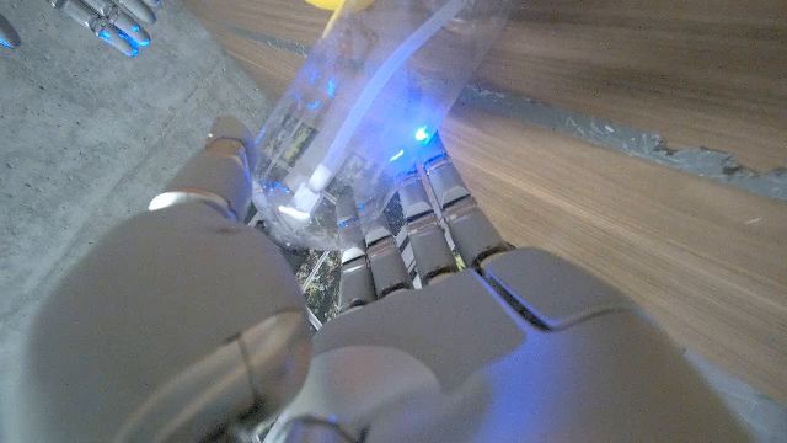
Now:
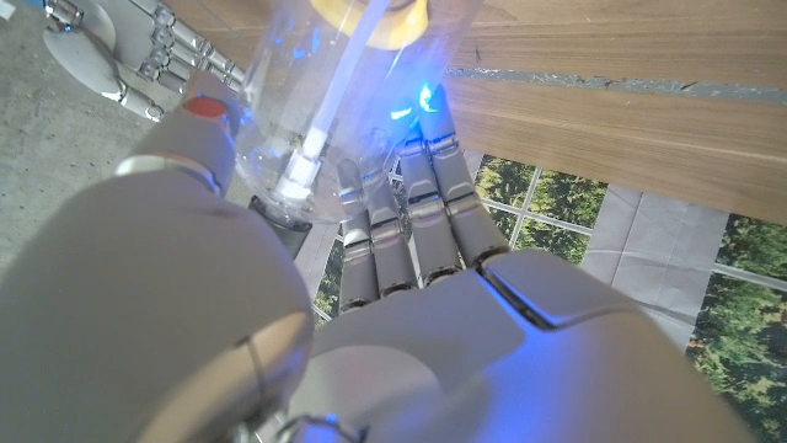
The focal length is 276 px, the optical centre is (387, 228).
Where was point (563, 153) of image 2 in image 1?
[579, 256]
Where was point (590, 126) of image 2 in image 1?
[641, 235]
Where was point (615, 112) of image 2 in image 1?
[704, 229]
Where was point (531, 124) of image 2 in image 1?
[541, 203]
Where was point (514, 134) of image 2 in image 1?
[513, 209]
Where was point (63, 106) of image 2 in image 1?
out of view
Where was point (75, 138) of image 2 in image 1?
out of view
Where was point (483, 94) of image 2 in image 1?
[476, 135]
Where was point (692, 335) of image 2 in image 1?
out of view
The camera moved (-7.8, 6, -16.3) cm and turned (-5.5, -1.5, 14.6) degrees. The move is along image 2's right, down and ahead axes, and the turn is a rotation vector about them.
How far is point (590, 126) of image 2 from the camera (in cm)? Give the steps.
Same point in image 1: (641, 235)
Lens distortion: small, but non-square pixels can throw off triangulation
Depth by eye ≈ 36.4 cm
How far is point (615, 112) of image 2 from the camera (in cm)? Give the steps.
Same point in image 1: (704, 229)
Lens distortion: small, but non-square pixels can throw off triangulation
Depth by eye ≈ 32.1 cm
